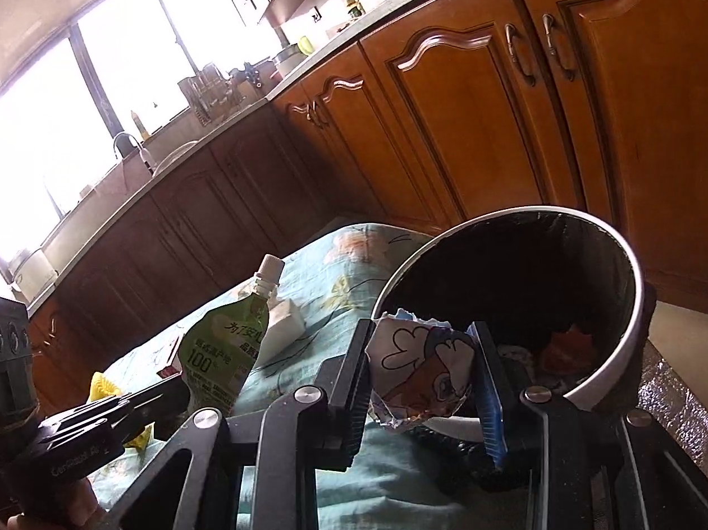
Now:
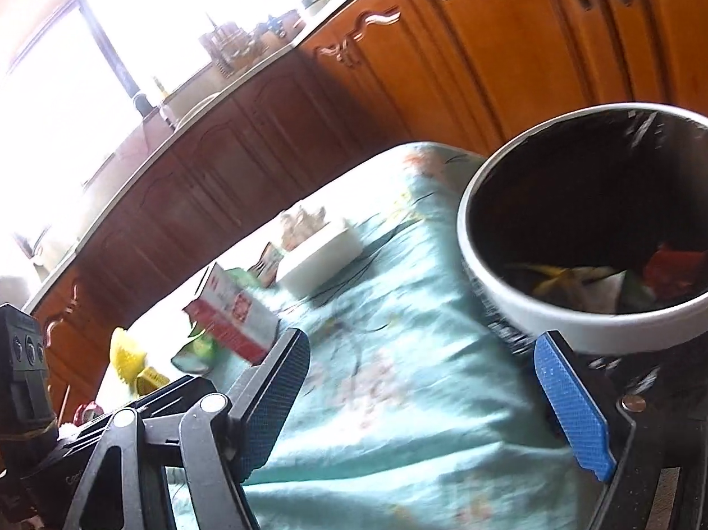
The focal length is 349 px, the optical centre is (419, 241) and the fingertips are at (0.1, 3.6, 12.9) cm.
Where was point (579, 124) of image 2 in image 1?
[491, 224]
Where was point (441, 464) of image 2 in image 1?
[343, 508]
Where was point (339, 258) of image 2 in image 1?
[285, 337]
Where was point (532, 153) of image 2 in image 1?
[451, 248]
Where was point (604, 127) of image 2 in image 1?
[514, 227]
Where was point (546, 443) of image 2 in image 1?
[424, 501]
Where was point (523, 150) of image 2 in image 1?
[443, 245]
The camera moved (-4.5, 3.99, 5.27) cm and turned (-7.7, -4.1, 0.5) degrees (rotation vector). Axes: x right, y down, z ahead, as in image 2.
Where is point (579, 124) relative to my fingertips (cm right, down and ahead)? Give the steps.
In image 1: (491, 224)
Lens distortion: too large to triangulate
Depth ~ 25.7 cm
Right of the camera ~ 13.3 cm
Down from the camera ~ -9.8 cm
From the fingertips = (right, down, depth) - fingertips = (13.3, -9.8, 25.7) - (0.1, 3.6, 12.9) = (13.2, -13.4, 12.8) cm
Between the fingers? no
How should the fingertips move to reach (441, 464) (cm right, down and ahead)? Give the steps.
In image 1: (343, 508)
Lens distortion: too large to triangulate
Depth ~ 14.4 cm
Right of the camera ~ 1.1 cm
Down from the camera ~ 10.8 cm
From the fingertips = (right, down, depth) - fingertips = (1.1, 10.8, 14.4) - (0.1, 3.6, 12.9) = (1.0, 7.2, 1.5) cm
Between the fingers? no
